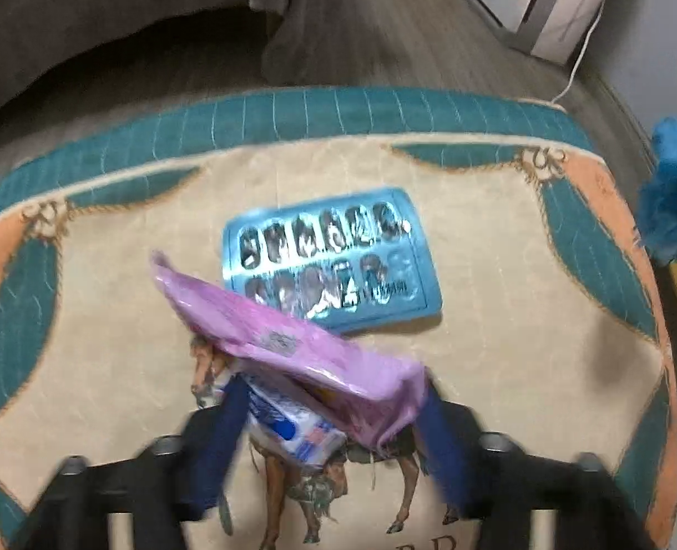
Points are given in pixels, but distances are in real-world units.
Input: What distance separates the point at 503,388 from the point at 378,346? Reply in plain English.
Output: I'd say 6.8 cm.
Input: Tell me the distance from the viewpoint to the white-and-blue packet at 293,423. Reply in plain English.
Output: About 12.9 cm from the camera.
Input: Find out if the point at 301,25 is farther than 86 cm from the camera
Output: No
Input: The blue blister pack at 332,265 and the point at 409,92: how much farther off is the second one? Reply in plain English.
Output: It's 4.7 cm deeper.
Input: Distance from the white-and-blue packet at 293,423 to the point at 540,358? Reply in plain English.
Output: It comes to 13.0 cm.
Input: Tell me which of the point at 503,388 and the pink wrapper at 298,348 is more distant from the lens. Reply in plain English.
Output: The point at 503,388, by depth.
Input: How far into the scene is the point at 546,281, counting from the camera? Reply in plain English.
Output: 16.9 cm.
